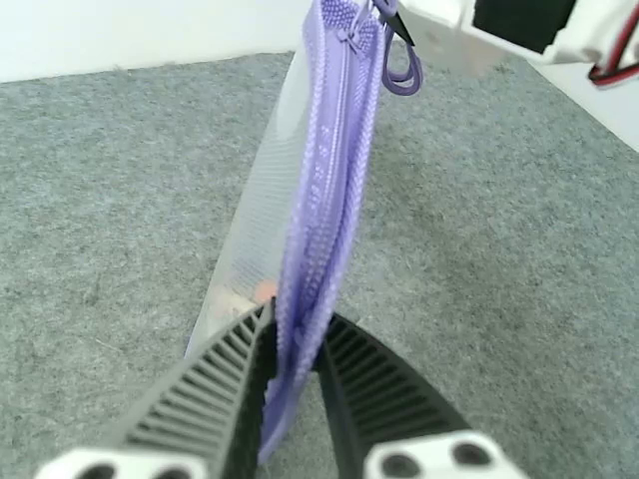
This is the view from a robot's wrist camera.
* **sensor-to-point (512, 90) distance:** 23.6 inches
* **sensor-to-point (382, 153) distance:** 18.0 inches
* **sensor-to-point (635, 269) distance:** 17.1 inches
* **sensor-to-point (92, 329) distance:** 11.2 inches
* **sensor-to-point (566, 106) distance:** 23.9 inches
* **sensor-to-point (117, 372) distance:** 10.7 inches
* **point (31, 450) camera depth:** 9.4 inches
